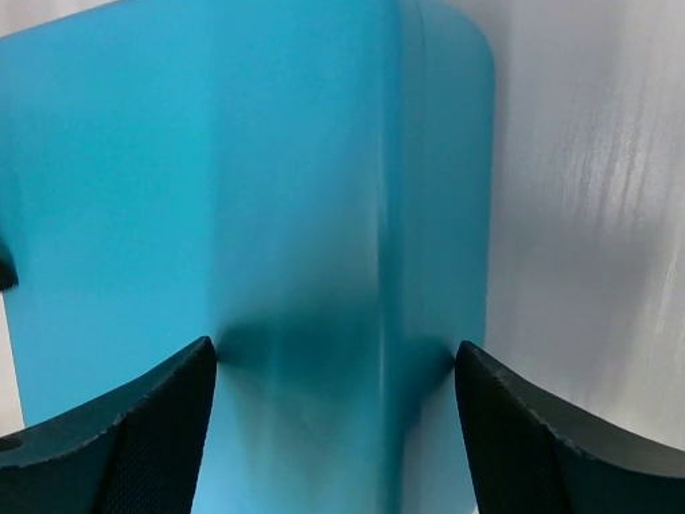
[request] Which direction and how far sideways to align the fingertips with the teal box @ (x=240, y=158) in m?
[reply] 0.023 metres to the left
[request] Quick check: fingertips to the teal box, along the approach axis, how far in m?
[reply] 0.026 metres
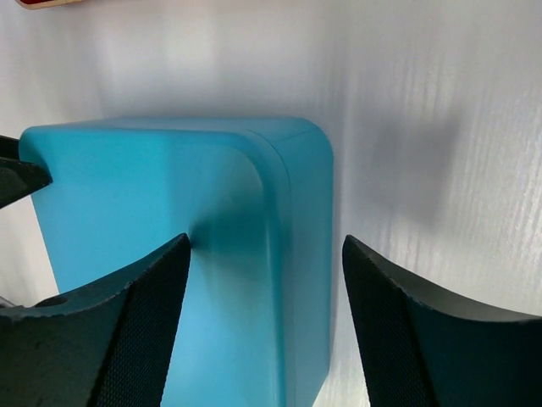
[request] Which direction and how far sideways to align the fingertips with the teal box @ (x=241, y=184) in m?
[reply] 0.008 metres to the left
